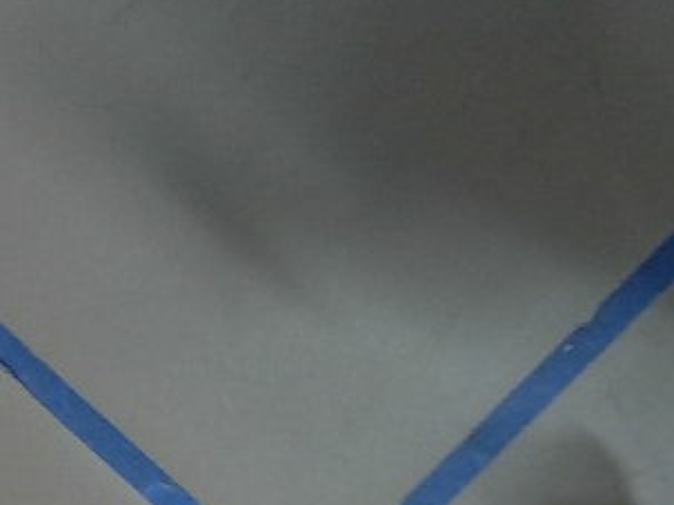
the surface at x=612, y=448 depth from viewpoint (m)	0.283
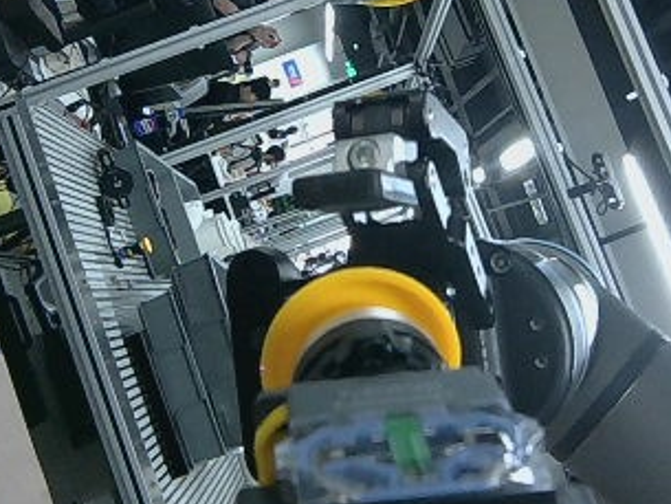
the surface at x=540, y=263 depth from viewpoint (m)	0.338
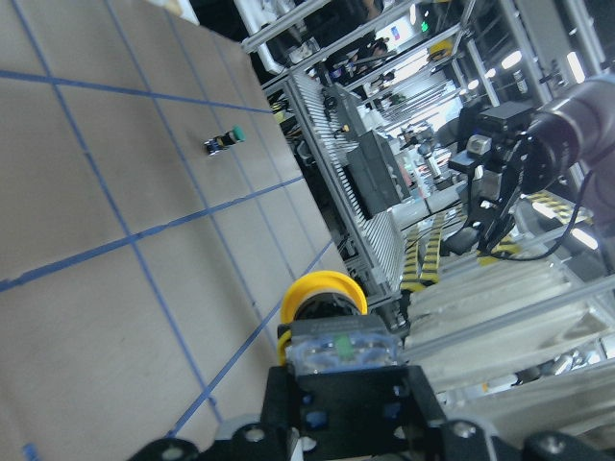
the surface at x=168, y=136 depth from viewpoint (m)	0.829
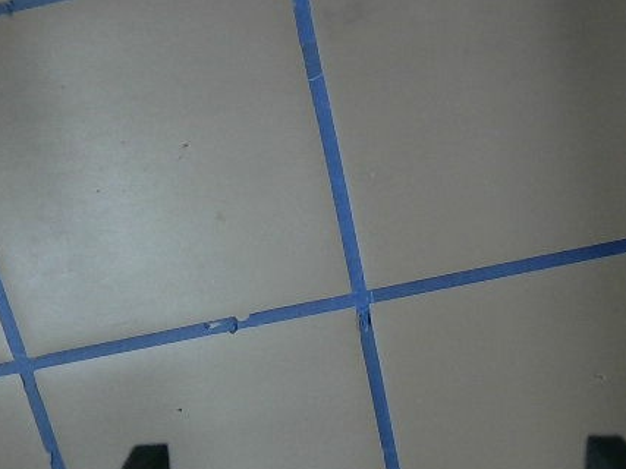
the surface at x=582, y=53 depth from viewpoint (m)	0.434
